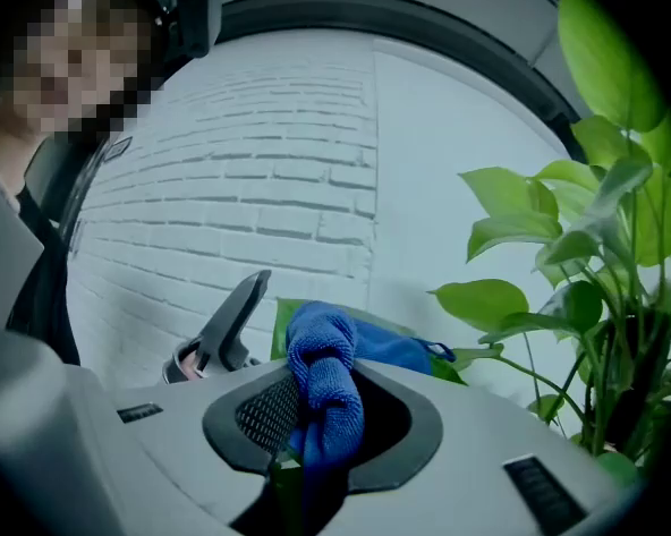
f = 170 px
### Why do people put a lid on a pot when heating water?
It traps heat so the water boils faster.

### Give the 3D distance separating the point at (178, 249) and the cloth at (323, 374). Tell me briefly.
Around 45.2 cm.

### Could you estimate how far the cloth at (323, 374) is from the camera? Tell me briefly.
Maybe 7.5 cm.

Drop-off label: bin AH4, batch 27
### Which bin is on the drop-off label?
Bin AH4.

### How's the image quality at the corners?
Dark vignetting, with fisheye distortion.

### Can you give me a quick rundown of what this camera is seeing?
A wide-angle view over a pale grey device body, with a blue towel-like cloth bunched in a dark-rimmed opening. A leafy green plant stands on the right, in front of a white wall that is partly brick. Someone with a pixelated face is at the upper left.

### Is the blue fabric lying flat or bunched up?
It's bunched up and twisted.

